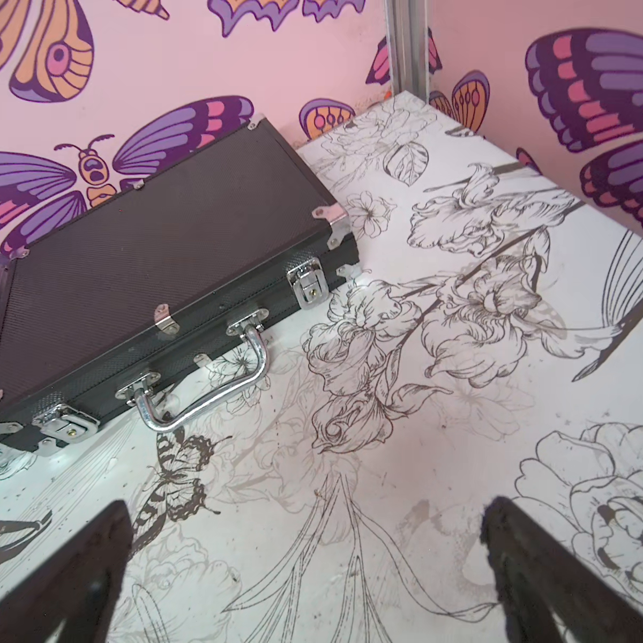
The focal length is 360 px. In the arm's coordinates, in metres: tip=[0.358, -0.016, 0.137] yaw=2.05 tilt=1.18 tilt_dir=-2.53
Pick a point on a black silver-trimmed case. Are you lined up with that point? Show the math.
Black silver-trimmed case: at (146, 266)
Where the gripper would land if lowered vertically: (381, 579)
Offset right in the image ≈ -0.156 m
Offset up in the image ≈ 0.193 m
Image right, in the arm's axes = (cos(yaw), sin(yaw)) = (cos(2.05), sin(2.05)) = (-0.461, 0.887)
Image up, in the arm's axes = (-sin(yaw), cos(yaw)) = (-0.887, -0.461)
Move = offset right × image right + offset up × image up = -0.156 × (-0.461, 0.887) + 0.193 × (-0.887, -0.461) = (-0.099, -0.227) m
Target = tip + move = (0.358, -0.016) + (-0.099, -0.227) = (0.259, -0.243) m
Distance to move = √((-0.099)² + (-0.227)²) = 0.248 m
Lined up (within 0.02 m)? 0.248 ≥ 0.02, so no
